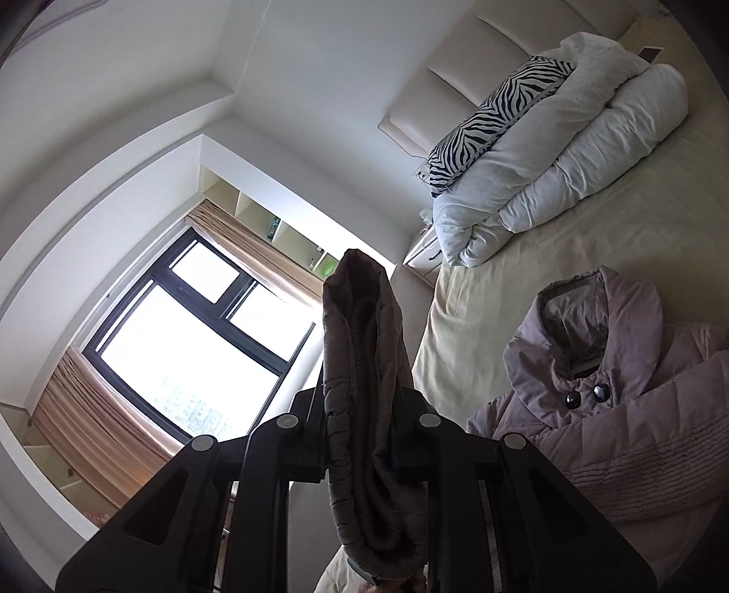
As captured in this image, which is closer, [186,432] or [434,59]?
[434,59]

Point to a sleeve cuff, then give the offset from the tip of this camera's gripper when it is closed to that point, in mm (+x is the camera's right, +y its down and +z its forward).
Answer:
[360,365], offset (0, -10, -29)

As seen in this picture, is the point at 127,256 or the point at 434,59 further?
the point at 127,256

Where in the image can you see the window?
(192, 347)

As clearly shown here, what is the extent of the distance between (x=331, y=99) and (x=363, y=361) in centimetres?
214.6

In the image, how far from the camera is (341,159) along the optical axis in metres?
2.08

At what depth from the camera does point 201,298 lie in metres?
2.50

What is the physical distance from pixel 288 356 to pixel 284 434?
8.924 feet

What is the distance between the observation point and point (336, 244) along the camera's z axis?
226.9cm

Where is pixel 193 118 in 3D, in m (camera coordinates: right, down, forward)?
(-1.303, -1.401, 1.658)

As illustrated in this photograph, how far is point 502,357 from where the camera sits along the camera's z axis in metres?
0.58

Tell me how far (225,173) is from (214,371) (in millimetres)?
1797

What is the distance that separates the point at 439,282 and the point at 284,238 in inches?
76.02

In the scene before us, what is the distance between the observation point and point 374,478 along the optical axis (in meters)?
0.07

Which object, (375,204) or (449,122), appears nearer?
(449,122)

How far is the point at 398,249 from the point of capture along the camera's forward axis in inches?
88.06

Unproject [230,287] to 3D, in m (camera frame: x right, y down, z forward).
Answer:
(-1.273, -0.061, 2.662)

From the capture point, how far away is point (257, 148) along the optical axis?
2.05 m

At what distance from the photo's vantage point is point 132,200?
1603mm
